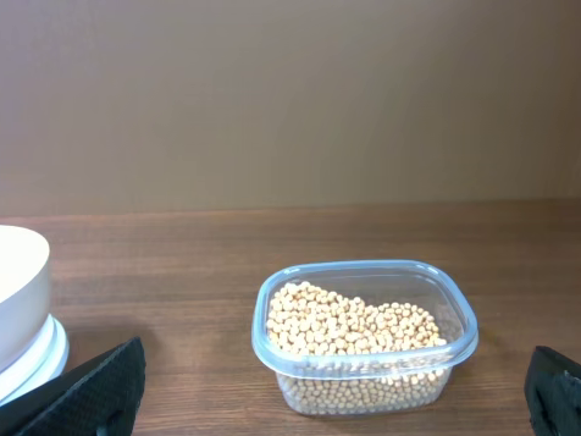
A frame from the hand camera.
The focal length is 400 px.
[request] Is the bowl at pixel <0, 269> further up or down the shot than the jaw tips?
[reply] Up.
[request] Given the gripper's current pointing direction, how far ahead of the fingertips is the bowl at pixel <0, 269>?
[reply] 0.210 meters.
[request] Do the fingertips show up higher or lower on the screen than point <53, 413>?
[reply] Higher.
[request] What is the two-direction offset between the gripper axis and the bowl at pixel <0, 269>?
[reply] Left: 0.285 meters / down: 0.105 meters.
